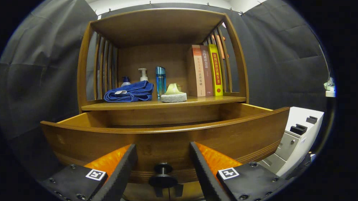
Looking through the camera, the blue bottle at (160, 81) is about 0.65 m away.
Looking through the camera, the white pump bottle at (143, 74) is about 0.66 m away.
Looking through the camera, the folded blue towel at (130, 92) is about 0.42 m away.
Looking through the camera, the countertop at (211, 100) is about 0.35 m away.
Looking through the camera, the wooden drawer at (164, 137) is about 0.15 m away.
